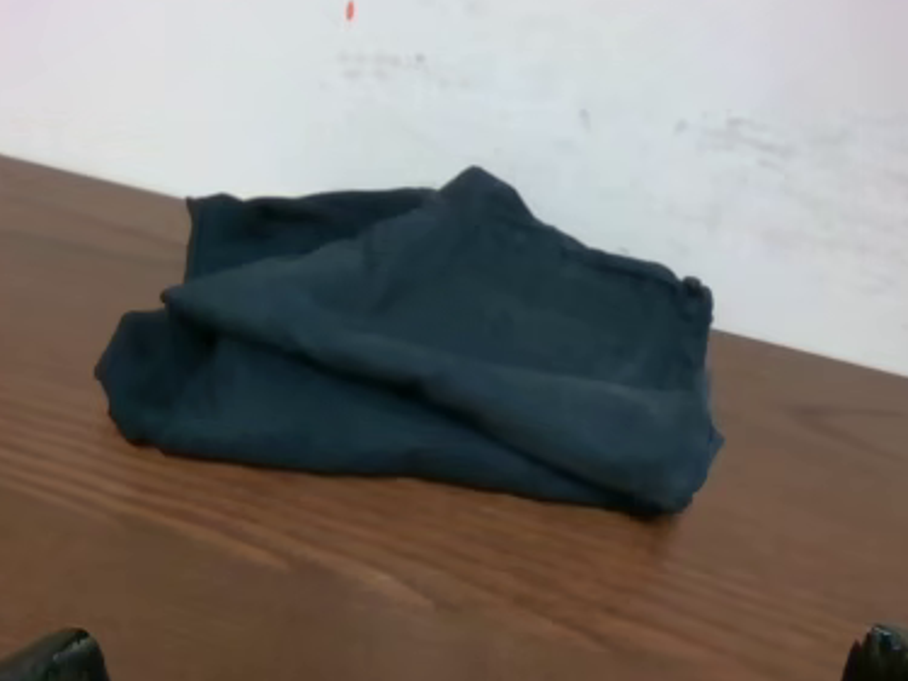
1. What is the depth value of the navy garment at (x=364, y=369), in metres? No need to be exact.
0.37 metres.
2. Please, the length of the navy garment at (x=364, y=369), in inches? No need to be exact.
12 inches.
